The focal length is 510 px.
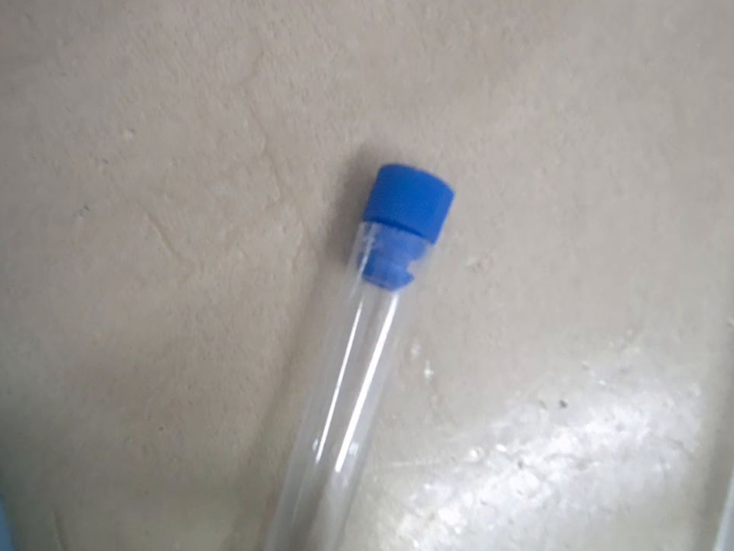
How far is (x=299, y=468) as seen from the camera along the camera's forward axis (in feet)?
0.36

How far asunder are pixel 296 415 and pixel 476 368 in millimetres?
41

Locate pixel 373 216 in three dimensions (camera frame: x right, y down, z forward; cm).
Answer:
(0.0, -1.1, 10.5)

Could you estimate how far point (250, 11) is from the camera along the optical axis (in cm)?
10.9

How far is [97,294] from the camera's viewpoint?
101 mm

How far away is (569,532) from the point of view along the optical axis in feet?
0.40

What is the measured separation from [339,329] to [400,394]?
19 mm

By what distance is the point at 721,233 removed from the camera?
5.04 inches

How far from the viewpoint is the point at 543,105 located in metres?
0.12

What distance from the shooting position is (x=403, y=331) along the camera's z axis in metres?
0.11

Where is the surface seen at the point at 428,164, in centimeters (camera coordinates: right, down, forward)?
(1.2, -2.2, 11.6)

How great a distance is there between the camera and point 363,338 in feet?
0.37

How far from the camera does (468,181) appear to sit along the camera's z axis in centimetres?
11.7

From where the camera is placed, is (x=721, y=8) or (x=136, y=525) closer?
(x=136, y=525)

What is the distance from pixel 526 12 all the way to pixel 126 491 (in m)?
0.13

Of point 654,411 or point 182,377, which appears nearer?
point 182,377

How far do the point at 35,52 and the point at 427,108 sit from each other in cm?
8.2

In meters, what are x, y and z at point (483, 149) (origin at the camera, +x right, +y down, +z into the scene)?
(0.023, -0.025, 0.118)

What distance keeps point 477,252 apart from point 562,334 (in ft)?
0.09

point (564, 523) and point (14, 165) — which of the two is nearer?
point (14, 165)
